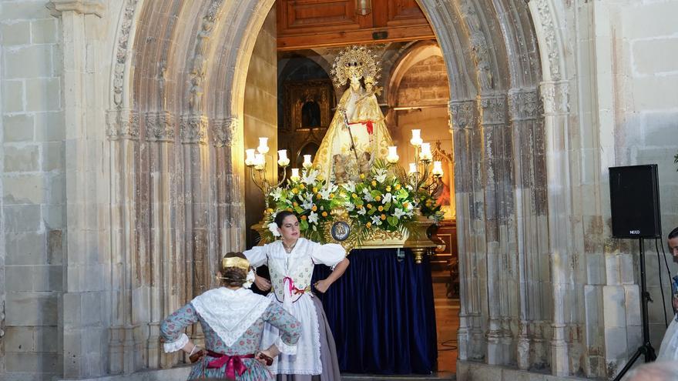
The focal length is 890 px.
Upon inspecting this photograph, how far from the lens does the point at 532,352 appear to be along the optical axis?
739cm

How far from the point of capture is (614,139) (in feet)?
22.2

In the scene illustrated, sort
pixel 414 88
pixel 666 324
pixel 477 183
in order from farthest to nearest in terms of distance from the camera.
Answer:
pixel 414 88 > pixel 477 183 > pixel 666 324

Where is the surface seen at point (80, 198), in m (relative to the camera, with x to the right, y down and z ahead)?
(-2.28, 0.07, 7.84)

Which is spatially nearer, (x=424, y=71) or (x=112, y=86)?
(x=112, y=86)

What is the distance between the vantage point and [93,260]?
7848 mm

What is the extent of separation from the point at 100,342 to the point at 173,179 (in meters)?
1.69

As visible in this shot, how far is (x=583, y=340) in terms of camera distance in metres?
6.95

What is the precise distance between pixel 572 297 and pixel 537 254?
498mm

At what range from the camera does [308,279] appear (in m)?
6.58

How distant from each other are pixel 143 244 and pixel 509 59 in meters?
3.69

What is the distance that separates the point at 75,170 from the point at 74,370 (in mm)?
1741

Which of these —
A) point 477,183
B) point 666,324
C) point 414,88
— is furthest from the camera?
point 414,88

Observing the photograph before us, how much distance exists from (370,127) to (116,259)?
3050mm

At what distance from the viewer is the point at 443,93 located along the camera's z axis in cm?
1578

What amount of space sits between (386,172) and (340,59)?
159 centimetres

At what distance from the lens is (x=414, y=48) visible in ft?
49.3

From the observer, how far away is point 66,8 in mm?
7926

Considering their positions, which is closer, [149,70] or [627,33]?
[627,33]

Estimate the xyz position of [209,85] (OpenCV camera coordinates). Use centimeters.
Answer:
(-130, -106, 895)

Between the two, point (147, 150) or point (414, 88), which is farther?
point (414, 88)

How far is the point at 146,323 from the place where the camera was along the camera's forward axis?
8.13 meters

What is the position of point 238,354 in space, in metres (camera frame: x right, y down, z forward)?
(-0.55, 0.89, 4.83)
